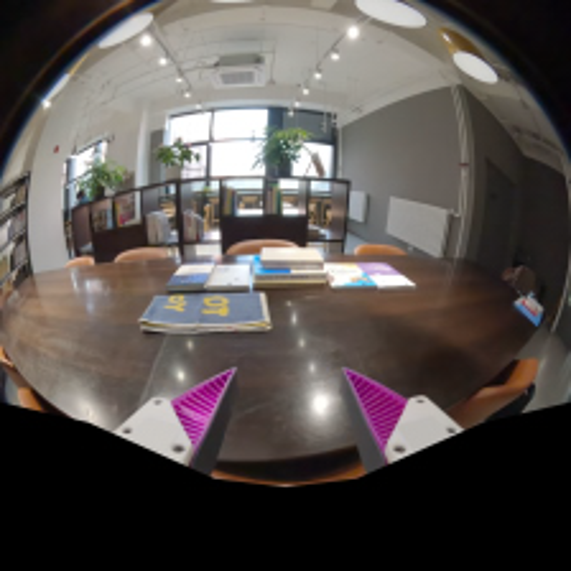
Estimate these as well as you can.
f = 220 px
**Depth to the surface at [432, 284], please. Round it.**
3 ft

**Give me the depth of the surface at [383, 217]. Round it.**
13 ft

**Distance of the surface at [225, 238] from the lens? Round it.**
6 ft

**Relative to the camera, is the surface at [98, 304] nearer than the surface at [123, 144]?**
Yes

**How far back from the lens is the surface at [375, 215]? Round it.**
13 ft

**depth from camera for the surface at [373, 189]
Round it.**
13 ft

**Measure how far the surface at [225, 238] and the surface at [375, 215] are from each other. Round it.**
11 ft

